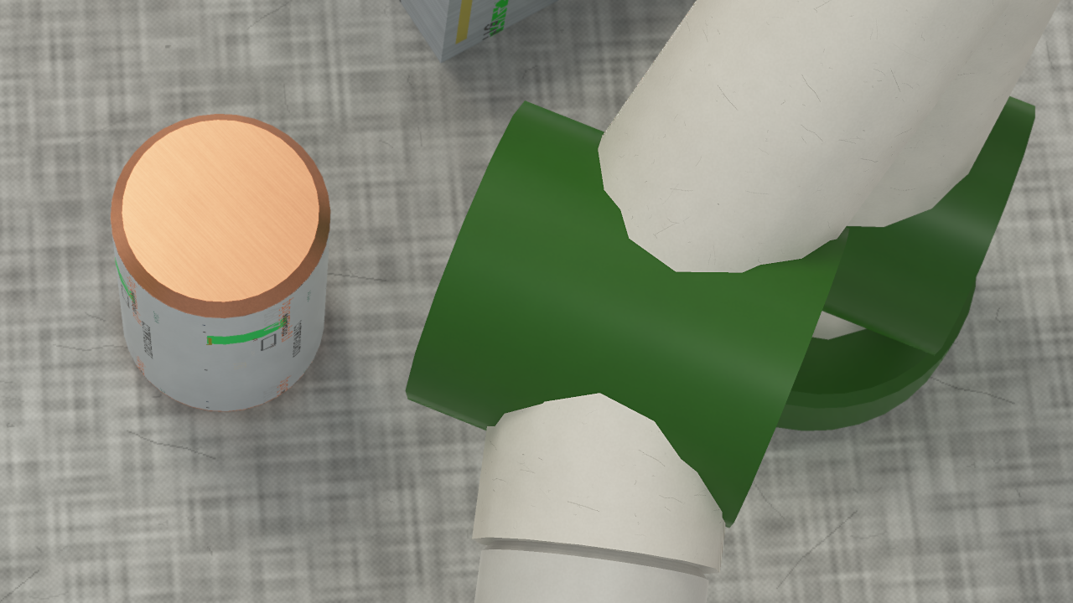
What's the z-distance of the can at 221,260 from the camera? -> 1039 millimetres.
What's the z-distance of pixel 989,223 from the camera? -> 1029 millimetres.
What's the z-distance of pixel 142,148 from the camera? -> 1053 millimetres.
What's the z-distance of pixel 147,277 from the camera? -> 1036 millimetres.
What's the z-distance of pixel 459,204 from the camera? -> 1172 millimetres.
